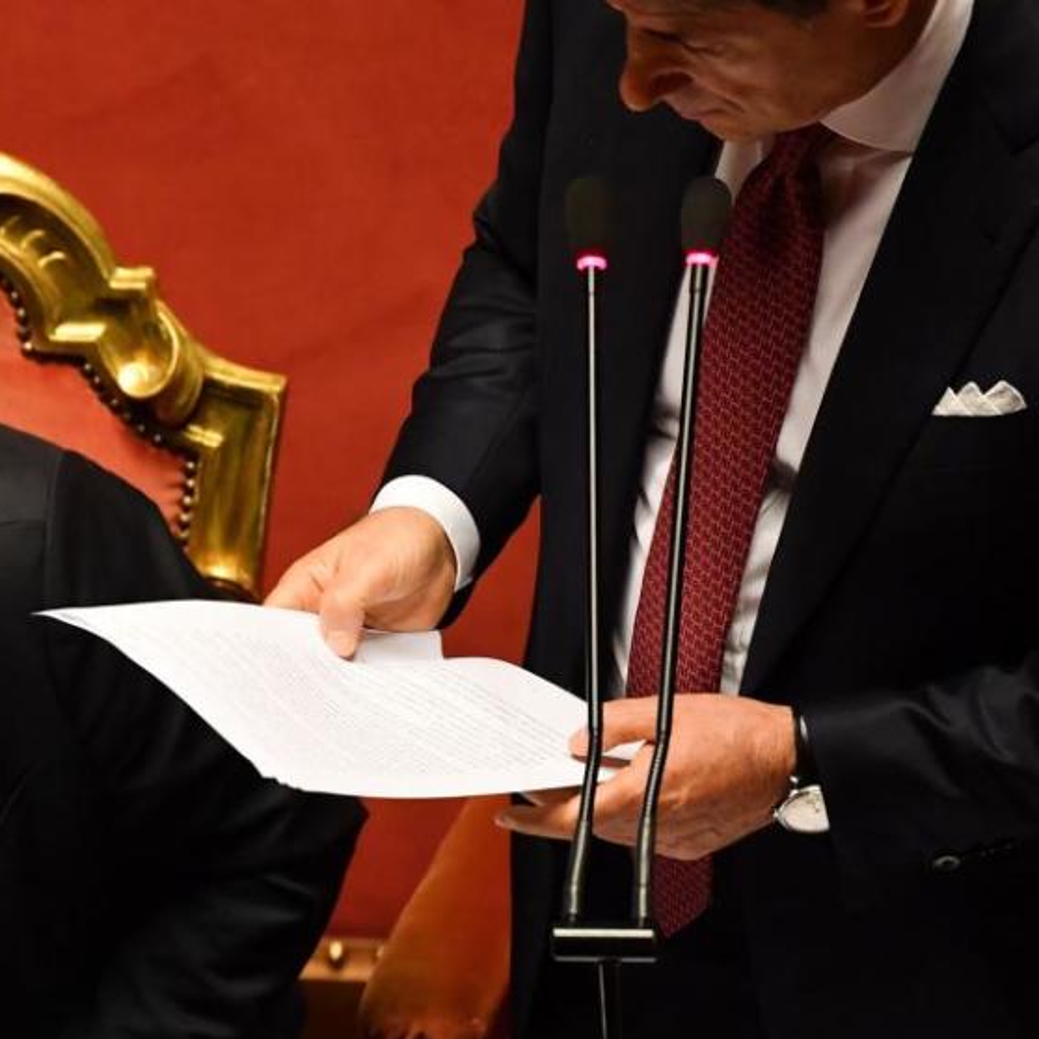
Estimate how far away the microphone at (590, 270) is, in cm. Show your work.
Edges: (585, 178), (580, 924)
Real size across the line of sight ≈ 35.8 cm
Apparent size = √((585 − 580)² + (924 − 178)²) = 746 px
Focal length ≈ 15500 px
Distance from the camera = focal length × real size / apparent size = 15500 × 35.8 / 746 = 743.8 cm
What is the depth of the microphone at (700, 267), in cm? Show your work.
Edges: (704, 180), (653, 912)
Real size across the line of sight ≈ 35.1 cm
Apparent size = √((704 − 653)² + (912 − 180)²) = 734 px
Distance from the camera = focal length × real size / apparent size = 15500 × 35.1 / 734 = 741.2 cm
